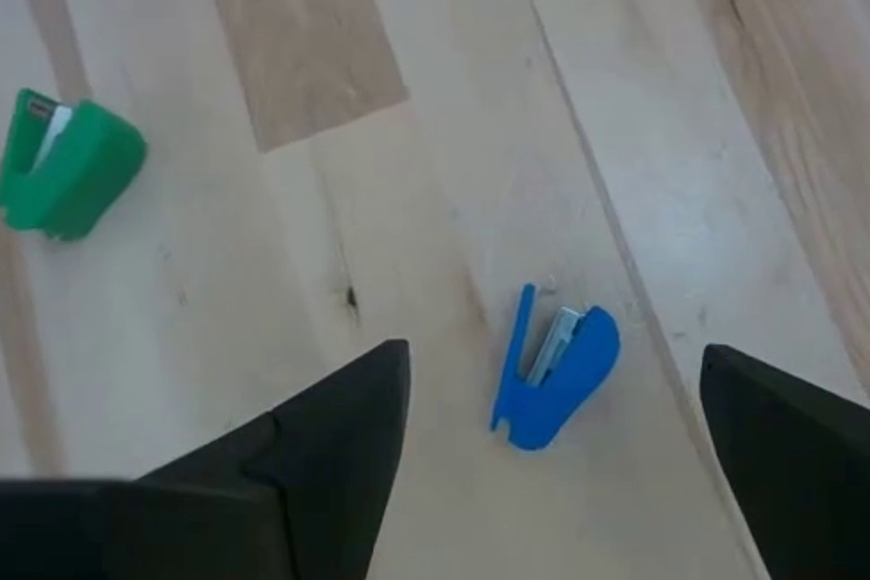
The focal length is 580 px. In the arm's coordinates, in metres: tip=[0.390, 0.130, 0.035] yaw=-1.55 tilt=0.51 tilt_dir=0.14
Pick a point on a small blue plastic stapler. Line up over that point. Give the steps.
Small blue plastic stapler: at (549, 368)
Going straight down, the gripper lands at: (555, 362)
Gap right in the image ≈ -0.002 m
Gap up in the image ≈ -0.001 m
Image right, in the arm's axes = (cos(yaw), sin(yaw)) = (cos(-1.55), sin(-1.55)) = (0.021, -1.000)
Image up, in the arm's axes = (-sin(yaw), cos(yaw)) = (1.000, 0.021)
Move = gap right × image right + gap up × image up = -0.002 × (0.021, -1.000) + (-0.001) × (1.000, 0.021) = (-0.001, 0.002) m
Goal = tip + move = (0.390, 0.130) + (-0.001, 0.002) = (0.389, 0.132) m
Distance to move = √((-0.001)² + 0.002²) = 0.002 m
Already lined up (within 0.02 m)? 0.002 < 0.02, so yes
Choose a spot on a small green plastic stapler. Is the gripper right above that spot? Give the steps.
Small green plastic stapler: at (66, 163)
Going straight down, the gripper lands at: (555, 362)
Gap right in the image ≈ -0.130 m
Gap up in the image ≈ 0.052 m
Image right, in the arm's axes = (cos(yaw), sin(yaw)) = (cos(-1.55), sin(-1.55)) = (0.021, -1.000)
Image up, in the arm's axes = (-sin(yaw), cos(yaw)) = (1.000, 0.021)
Move = gap right × image right + gap up × image up = -0.130 × (0.021, -1.000) + 0.052 × (1.000, 0.021) = (0.049, 0.131) m
Goal = tip + move = (0.390, 0.130) + (0.049, 0.131) = (0.439, 0.261) m
Distance to move = √(0.049² + 0.131²) = 0.140 m
Lined up (within 0.02 m)? 0.140 ≥ 0.02, so no
